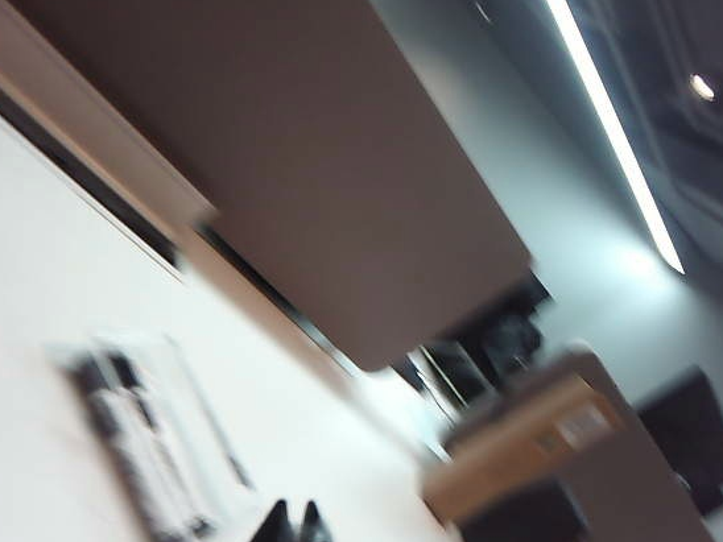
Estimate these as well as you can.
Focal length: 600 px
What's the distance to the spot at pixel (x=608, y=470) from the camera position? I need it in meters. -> 1.21
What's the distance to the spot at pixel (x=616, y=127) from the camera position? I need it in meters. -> 4.72
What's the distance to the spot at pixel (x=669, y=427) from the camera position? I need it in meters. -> 1.50
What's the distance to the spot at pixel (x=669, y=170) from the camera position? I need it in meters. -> 4.61
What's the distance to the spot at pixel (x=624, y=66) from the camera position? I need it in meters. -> 4.25
